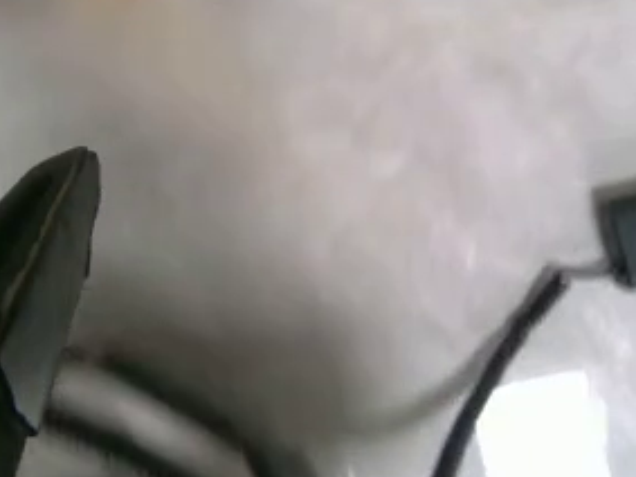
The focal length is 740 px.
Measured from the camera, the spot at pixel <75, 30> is 84.1 centimeters away.
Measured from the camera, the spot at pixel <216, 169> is 81.5 centimeters away.
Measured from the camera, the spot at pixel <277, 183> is 80.3 centimeters away.
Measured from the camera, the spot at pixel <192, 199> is 81.5 centimeters away.
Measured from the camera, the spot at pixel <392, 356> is 77.1 centimeters away.
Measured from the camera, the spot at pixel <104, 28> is 83.8 centimeters away.
